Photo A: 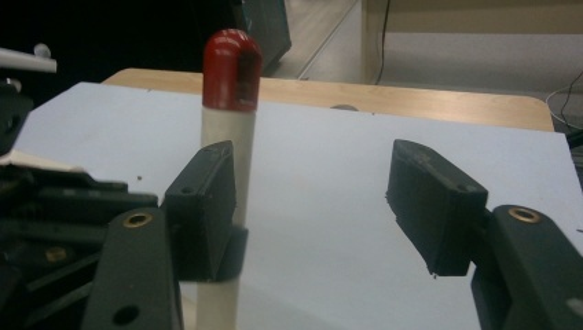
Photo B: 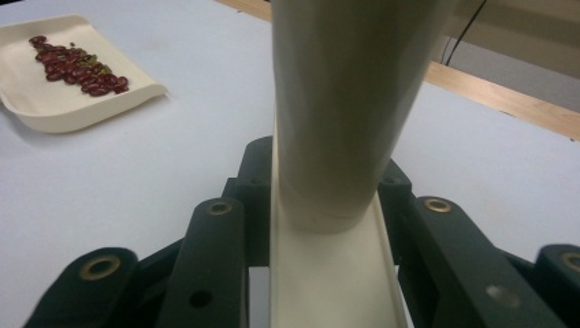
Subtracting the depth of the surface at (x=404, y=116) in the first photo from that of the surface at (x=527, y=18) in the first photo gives 77.5 cm.
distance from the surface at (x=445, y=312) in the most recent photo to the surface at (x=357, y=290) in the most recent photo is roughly 1.8 cm
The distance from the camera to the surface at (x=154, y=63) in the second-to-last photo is 129.0 cm.
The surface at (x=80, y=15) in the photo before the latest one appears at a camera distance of 105.9 cm.
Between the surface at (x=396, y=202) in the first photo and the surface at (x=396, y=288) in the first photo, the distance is 15.9 cm.
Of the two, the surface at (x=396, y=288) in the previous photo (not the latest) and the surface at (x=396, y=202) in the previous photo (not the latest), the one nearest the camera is the surface at (x=396, y=202) in the previous photo (not the latest).
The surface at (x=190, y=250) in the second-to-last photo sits 7.3 cm from the camera.
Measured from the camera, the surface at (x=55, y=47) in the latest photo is 29.7 cm away.
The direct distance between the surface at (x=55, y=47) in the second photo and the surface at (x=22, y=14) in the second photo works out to 10.7 cm.
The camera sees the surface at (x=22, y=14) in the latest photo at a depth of 34.6 cm.
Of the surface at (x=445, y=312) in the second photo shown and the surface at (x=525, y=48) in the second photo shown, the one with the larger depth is the surface at (x=525, y=48) in the second photo shown.
